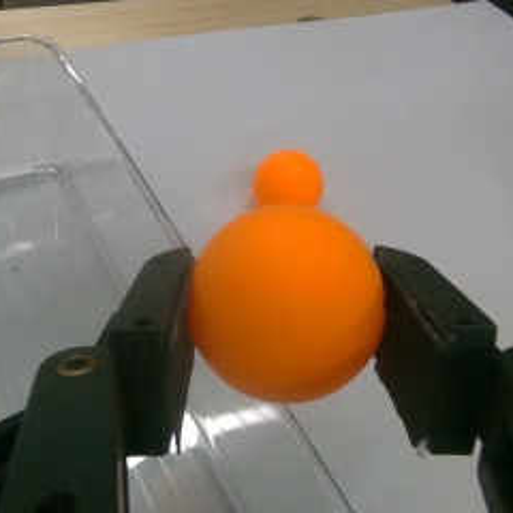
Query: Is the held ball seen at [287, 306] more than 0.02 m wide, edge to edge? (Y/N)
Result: Y
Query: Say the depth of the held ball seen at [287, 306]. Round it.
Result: Estimated at 7 cm.
